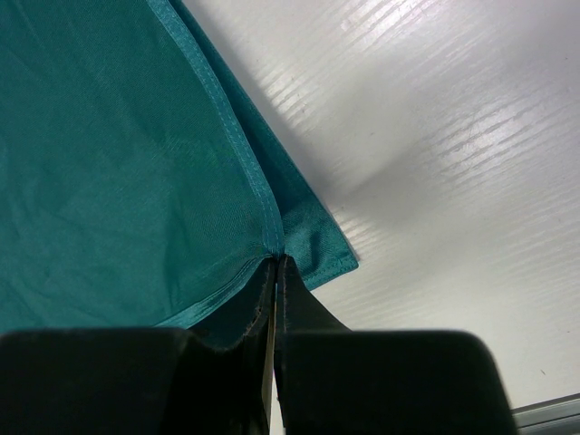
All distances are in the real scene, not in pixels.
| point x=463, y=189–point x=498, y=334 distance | 8 centimeters. |
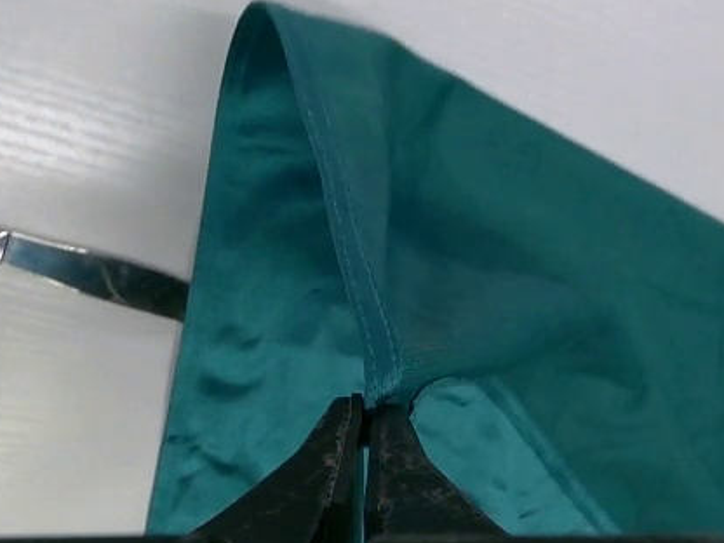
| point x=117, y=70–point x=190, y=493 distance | 16 centimeters. |
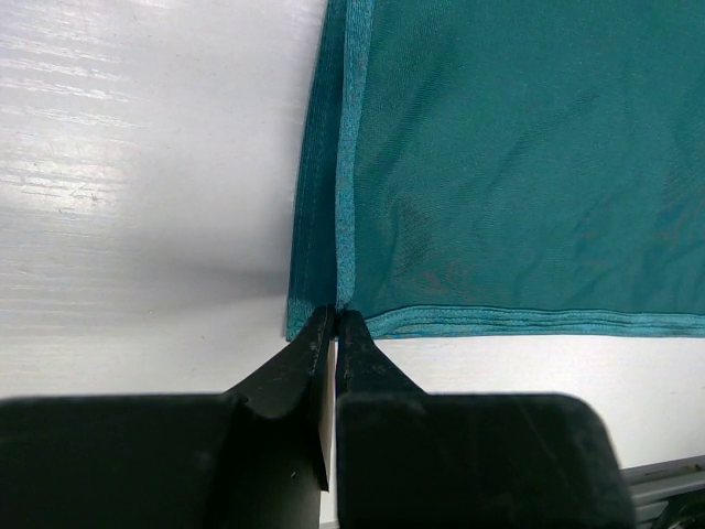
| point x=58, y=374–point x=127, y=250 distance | 5 centimeters. |
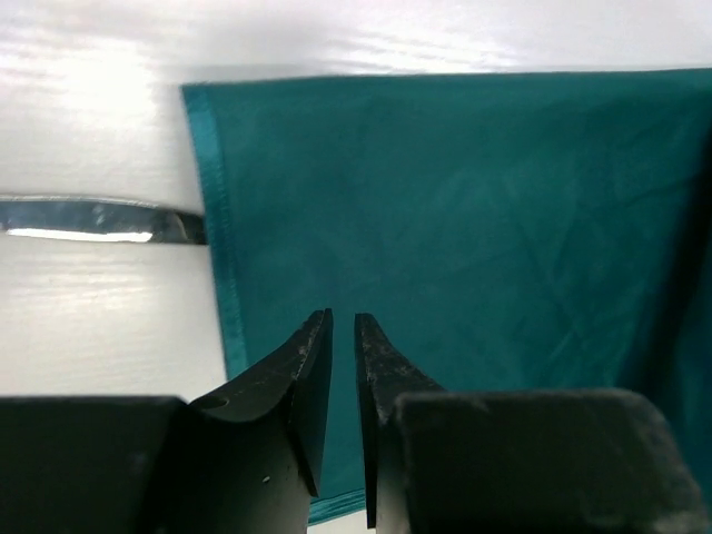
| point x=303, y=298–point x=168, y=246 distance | 6 centimeters. |
